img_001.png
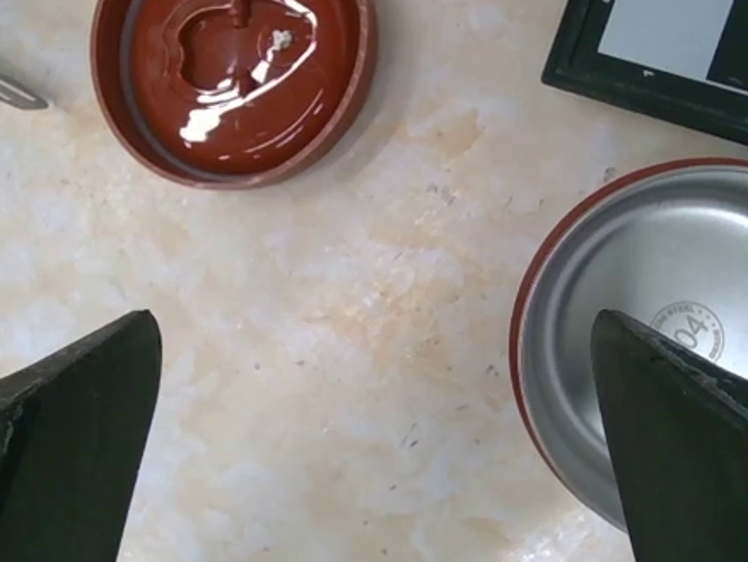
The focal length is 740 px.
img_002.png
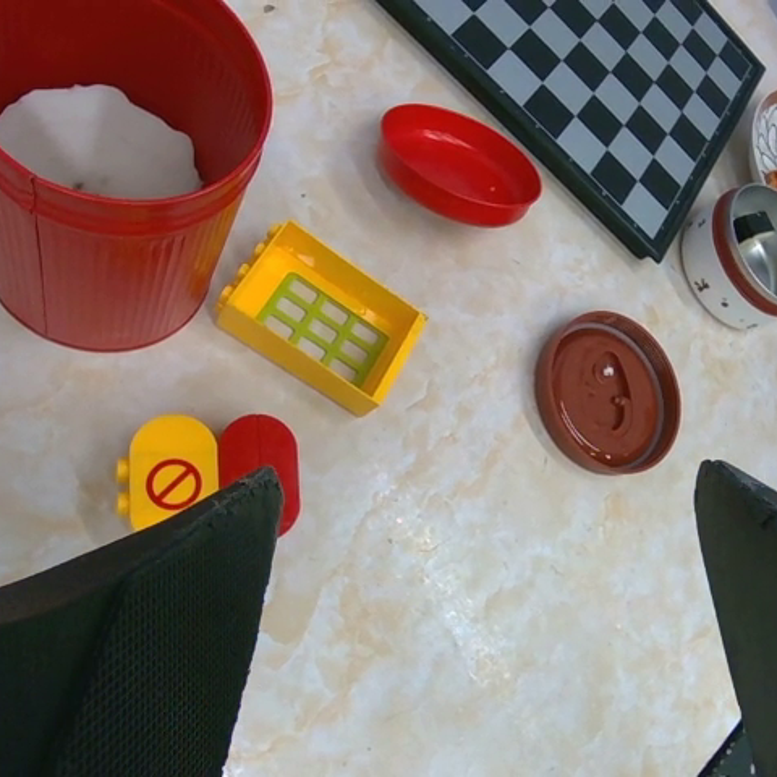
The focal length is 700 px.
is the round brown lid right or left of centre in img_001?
left

